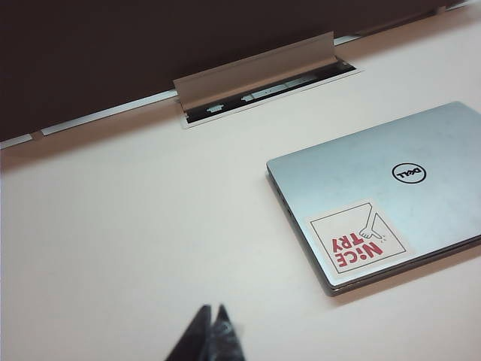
The along-axis distance from the fingertips to the silver laptop works out to 293 millimetres.
The separation between the fingertips and the white sticker measures 321 millimetres.
With respect to the fingers, the silver laptop is located on the right.
